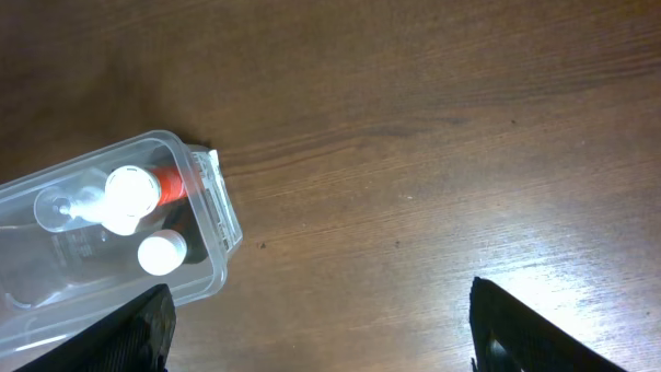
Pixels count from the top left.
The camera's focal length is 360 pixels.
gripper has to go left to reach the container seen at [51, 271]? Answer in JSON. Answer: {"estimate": true}
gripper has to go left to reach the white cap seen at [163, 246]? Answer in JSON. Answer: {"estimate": true}
